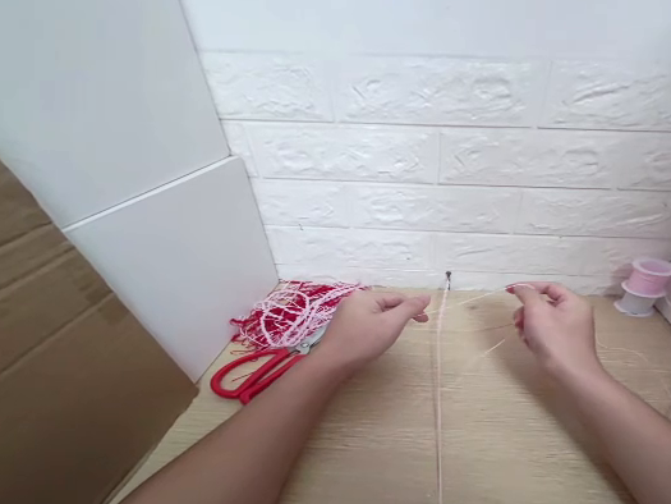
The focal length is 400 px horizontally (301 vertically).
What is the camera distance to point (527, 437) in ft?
0.966

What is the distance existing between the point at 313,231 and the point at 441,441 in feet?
1.176

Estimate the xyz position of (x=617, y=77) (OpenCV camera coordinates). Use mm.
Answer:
(256, -210, 349)

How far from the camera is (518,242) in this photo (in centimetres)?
47.3

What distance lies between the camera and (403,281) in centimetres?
55.6

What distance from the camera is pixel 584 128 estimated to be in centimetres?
38.0

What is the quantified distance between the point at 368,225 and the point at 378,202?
0.041m

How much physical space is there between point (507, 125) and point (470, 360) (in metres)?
0.319

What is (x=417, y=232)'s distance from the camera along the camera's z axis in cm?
50.0

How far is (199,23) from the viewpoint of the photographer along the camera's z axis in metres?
0.426

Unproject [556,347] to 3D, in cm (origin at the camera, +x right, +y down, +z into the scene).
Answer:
(17.3, 9.9, 27.9)

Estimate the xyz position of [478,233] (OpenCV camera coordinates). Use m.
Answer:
(0.178, -0.030, 0.480)

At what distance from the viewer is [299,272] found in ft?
1.951

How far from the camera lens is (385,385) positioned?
0.384 meters

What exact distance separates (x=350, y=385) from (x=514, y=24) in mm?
453

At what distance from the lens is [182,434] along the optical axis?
14.17 inches

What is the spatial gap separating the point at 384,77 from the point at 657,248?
1.315 feet

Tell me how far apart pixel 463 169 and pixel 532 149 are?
0.075 m
